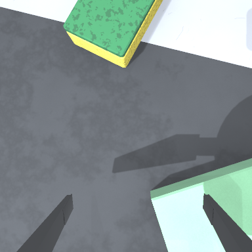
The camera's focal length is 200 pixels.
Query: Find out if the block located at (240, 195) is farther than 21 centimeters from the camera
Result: no
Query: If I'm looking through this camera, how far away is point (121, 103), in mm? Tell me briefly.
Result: Measured from the camera, point (121, 103) is 188 millimeters away.
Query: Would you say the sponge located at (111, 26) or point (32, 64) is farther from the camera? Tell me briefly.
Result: Comparing the sponge located at (111, 26) with point (32, 64), the object at greater depth is point (32, 64).
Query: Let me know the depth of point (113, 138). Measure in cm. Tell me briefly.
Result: The depth of point (113, 138) is 18.5 centimeters.
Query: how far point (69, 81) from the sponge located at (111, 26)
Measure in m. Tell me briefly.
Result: A straight line from point (69, 81) to the sponge located at (111, 26) would be 0.064 meters long.
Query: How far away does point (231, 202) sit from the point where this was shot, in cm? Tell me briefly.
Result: The camera is separated from point (231, 202) by 14.1 centimeters.
